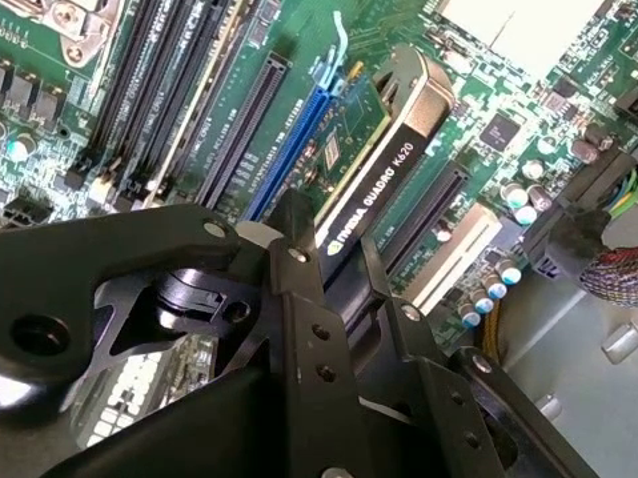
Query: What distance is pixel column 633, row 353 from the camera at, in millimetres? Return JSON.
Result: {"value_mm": 175}
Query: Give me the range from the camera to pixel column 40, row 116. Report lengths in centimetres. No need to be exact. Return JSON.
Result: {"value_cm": 20}
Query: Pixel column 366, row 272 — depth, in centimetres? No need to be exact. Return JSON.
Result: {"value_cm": 14}
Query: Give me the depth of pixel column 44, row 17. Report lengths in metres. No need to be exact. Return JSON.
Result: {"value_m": 0.18}
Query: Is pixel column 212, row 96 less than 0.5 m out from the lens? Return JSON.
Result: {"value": true}
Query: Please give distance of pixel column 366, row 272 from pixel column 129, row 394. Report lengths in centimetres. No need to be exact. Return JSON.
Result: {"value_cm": 12}
